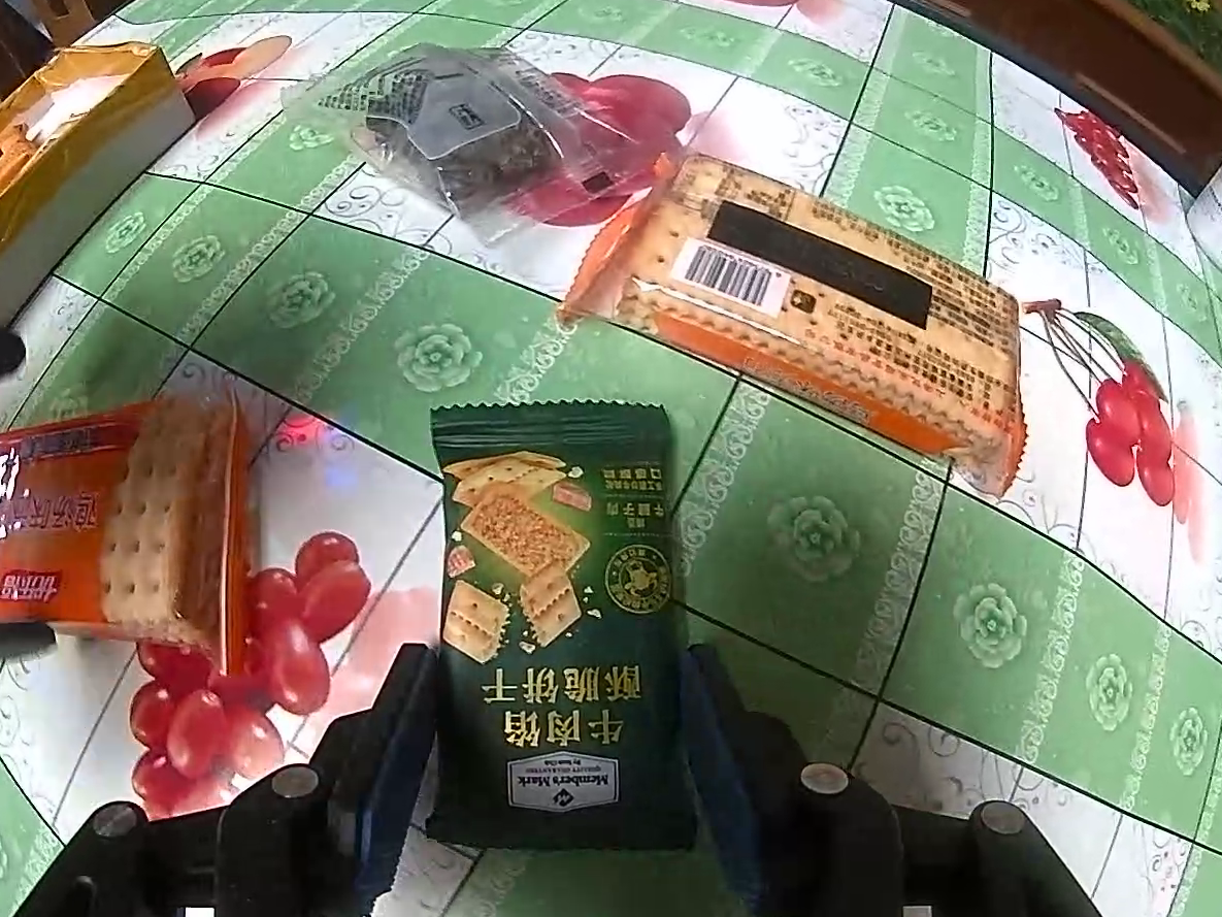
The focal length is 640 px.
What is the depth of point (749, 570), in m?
0.128
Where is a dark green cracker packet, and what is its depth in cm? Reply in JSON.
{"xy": [562, 650], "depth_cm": 11.5}
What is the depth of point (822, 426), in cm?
13.9
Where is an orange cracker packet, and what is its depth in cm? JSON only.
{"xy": [98, 524], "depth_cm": 11.4}
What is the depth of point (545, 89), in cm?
16.4
